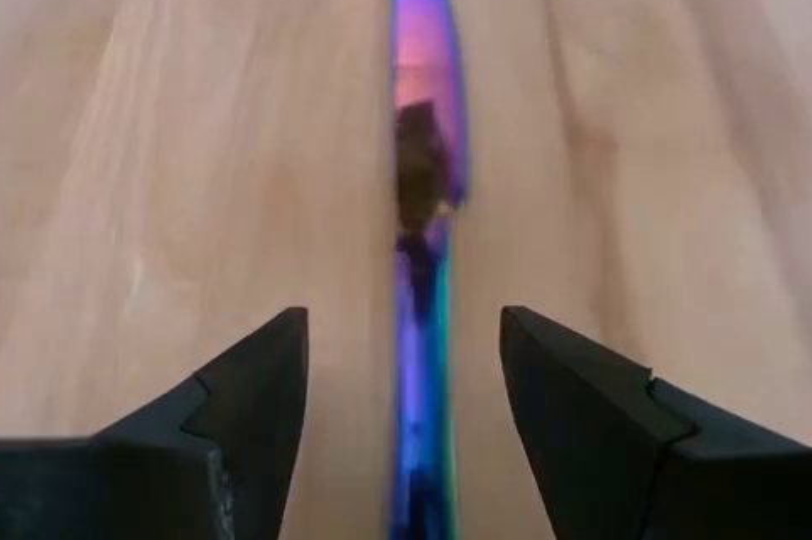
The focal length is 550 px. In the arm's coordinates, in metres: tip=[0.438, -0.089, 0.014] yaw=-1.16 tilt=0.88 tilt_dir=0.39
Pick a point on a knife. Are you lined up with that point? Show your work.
Knife: at (419, 188)
Going straight down, the gripper lands at: (404, 365)
Offset right in the picture ≈ 0.006 m
Offset up in the picture ≈ 0.048 m
Picture right, in the arm's axes = (cos(yaw), sin(yaw)) = (cos(-1.16), sin(-1.16)) = (0.399, -0.917)
Picture up, in the arm's axes = (-sin(yaw), cos(yaw)) = (0.917, 0.399)
Move = offset right * picture right + offset up * picture up = 0.006 * (0.399, -0.917) + 0.048 * (0.917, 0.399) = (0.046, 0.014) m
Target = tip + move = (0.438, -0.089) + (0.046, 0.014) = (0.484, -0.075) m
Length of the move = sqrt(0.046^2 + 0.014^2) = 0.048 m
Lined up (within 0.02 m)? 0.048 >= 0.02, so no
